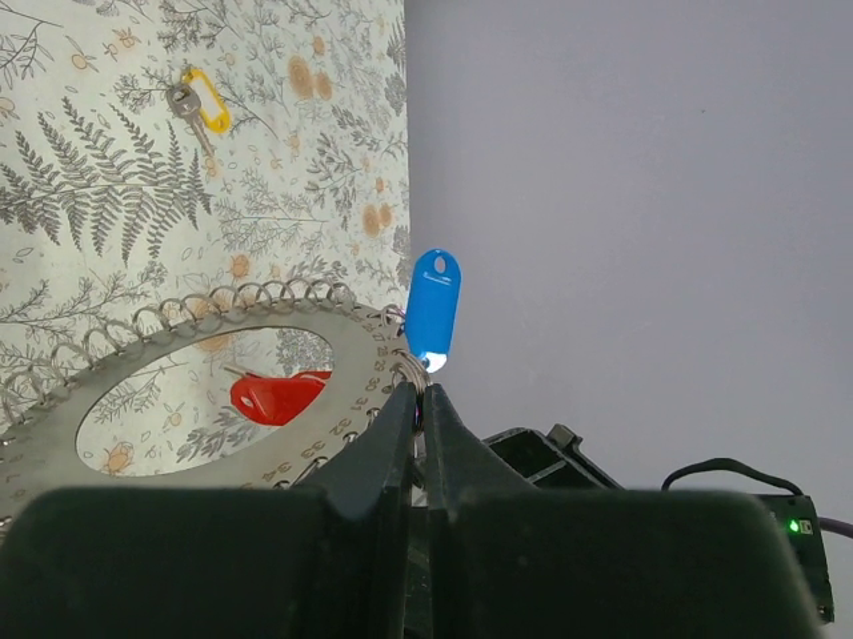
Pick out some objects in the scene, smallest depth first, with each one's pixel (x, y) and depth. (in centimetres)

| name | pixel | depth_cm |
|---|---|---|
| blue key tag | [431, 309] | 18.7 |
| silver key | [181, 100] | 37.3 |
| yellow key tag | [215, 115] | 40.1 |

